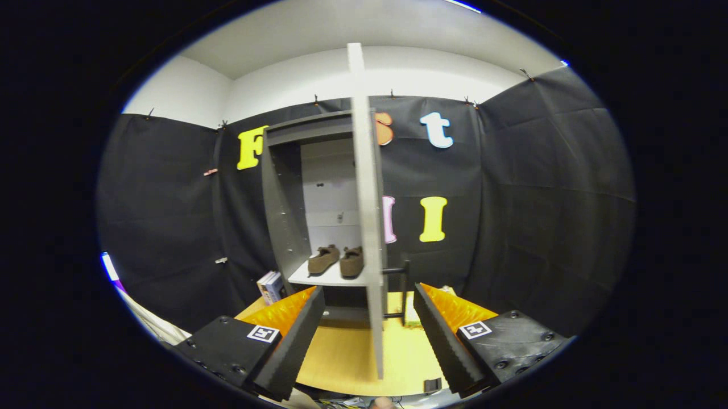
(1) The shoe cabinet located at <284, 204> and the spot at <220, 225>: which of them is farther from the lens? Format: JSON
Solution: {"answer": "spot at <220, 225>"}
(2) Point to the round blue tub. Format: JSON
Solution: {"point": null}
(3) How far back from the spot at <351, 165> is the spot at <393, 133> along the optical axis, in centimetres? Format: JSON
Solution: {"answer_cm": 14.4}
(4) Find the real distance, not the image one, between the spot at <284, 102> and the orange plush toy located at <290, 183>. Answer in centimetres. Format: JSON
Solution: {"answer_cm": null}
(5) What's the camera depth reading for the spot at <459, 107>, in centimetres? Format: JSON
Solution: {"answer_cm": 87.3}
